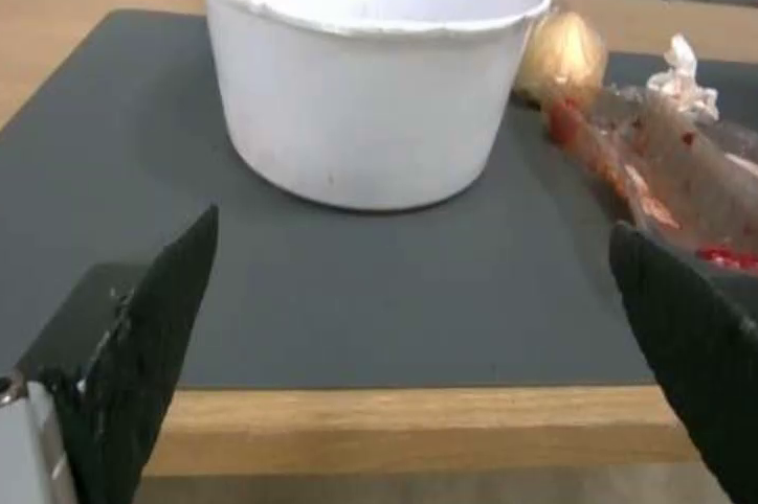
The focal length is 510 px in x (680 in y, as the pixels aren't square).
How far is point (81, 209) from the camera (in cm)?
28.7
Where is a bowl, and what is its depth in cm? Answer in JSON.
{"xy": [369, 59], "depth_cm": 26.3}
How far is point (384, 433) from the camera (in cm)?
21.2
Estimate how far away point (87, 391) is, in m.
0.07
